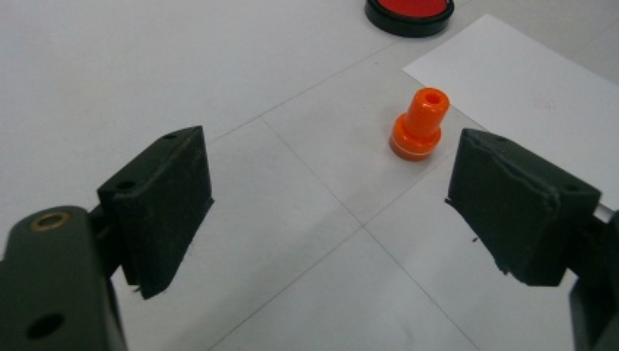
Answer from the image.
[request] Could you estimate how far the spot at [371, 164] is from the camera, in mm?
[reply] 178 mm
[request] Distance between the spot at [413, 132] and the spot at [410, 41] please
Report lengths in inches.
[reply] 4.2 in
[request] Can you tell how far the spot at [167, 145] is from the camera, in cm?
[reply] 8.8 cm
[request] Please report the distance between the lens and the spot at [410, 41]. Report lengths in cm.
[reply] 23.9 cm
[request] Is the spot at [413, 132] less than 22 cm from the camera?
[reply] yes
